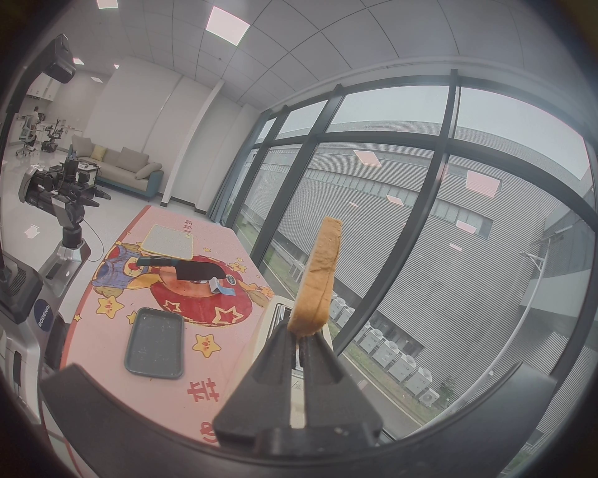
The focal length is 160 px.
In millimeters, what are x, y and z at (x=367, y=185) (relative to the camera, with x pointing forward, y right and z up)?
(1233, 569, 438)

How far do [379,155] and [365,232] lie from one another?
2.283 feet

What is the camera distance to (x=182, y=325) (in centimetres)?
29.0

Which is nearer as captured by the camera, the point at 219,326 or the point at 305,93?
the point at 219,326

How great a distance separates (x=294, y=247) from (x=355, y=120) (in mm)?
1549

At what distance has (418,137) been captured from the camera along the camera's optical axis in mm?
910

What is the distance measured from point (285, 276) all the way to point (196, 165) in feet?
10.906

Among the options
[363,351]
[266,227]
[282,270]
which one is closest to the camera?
[363,351]

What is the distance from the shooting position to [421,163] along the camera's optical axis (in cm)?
92.8

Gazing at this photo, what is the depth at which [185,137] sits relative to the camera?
2.674 m

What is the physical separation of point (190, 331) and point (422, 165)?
58.63 inches

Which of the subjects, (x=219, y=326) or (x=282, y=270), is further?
(x=282, y=270)

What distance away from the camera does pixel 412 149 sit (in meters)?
0.988

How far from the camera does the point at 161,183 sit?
2.798 m

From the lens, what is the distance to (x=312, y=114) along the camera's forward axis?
2057 mm

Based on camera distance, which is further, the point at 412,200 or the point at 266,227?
the point at 266,227

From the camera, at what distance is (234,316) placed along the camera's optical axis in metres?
0.418

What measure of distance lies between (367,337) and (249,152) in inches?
151.46

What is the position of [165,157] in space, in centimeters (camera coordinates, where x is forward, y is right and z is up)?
(263.0, -284.4, 173.7)

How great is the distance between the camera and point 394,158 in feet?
3.591

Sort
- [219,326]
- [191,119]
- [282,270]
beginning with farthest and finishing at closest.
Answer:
1. [191,119]
2. [282,270]
3. [219,326]

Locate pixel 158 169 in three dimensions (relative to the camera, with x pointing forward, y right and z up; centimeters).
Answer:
(254.1, -291.6, 144.6)

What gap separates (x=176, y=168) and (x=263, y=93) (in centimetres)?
226.4
